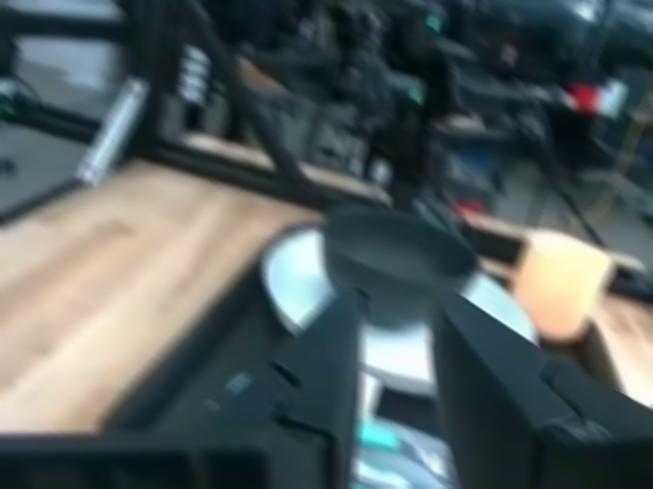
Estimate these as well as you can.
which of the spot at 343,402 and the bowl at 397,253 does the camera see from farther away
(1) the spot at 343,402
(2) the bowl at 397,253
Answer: (2)
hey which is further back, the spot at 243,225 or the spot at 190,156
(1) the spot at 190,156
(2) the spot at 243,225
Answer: (1)
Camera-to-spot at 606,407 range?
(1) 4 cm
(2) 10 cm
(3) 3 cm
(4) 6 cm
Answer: (4)
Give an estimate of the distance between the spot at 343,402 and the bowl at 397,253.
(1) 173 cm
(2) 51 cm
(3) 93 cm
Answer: (2)
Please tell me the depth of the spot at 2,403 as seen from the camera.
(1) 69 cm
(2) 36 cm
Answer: (2)
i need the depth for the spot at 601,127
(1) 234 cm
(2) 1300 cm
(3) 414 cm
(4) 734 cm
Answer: (3)
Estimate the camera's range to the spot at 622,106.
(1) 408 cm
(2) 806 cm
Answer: (1)
